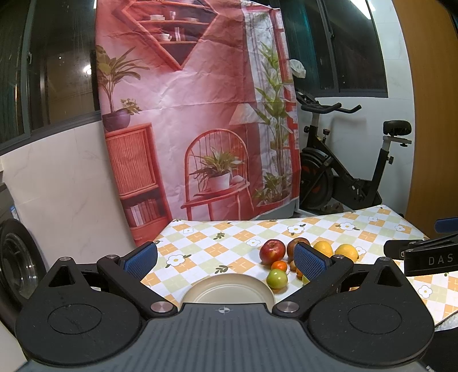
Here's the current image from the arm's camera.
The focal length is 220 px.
Query: Rotate this image 180 degrees: would the exercise bike at pixel (325,178) then appear higher than the red apple at pixel (272,251)?
Result: no
Query: Suppose a person claims the exercise bike at pixel (325,178) is farther from the lens than the red apple at pixel (272,251). Is that person wrong or right?
Result: right
Query: If they were matching objects, which would take up more pixels in this wrist-camera shot, the exercise bike at pixel (325,178) or the red apple at pixel (272,251)?
Result: the red apple
Query: Turning the image 90 degrees clockwise, in which half would the exercise bike at pixel (325,178) land, bottom or top?
Result: bottom
